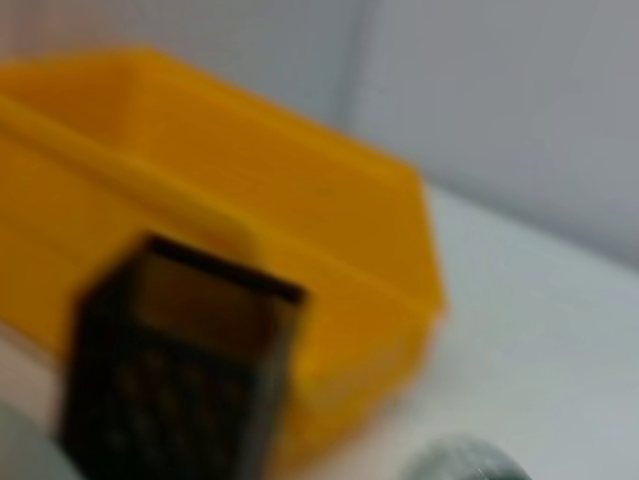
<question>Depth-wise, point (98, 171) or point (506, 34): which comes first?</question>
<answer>Point (98, 171) is closest.</answer>
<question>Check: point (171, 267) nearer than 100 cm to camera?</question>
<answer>yes</answer>
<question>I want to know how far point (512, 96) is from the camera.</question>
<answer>It's 91.0 cm away.</answer>
